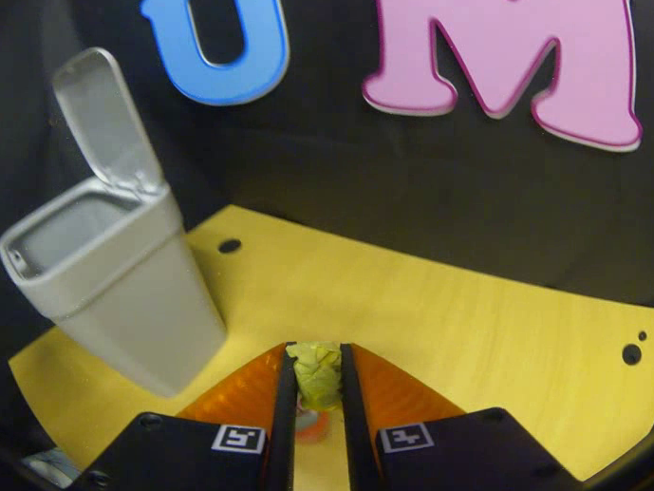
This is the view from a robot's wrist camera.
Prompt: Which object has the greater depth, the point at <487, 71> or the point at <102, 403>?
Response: The point at <102, 403> is the farther one.

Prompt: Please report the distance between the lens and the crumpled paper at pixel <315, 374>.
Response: Depth: 11.8 centimetres.

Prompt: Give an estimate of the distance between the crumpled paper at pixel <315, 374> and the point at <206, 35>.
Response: Straight line: 52.5 centimetres.

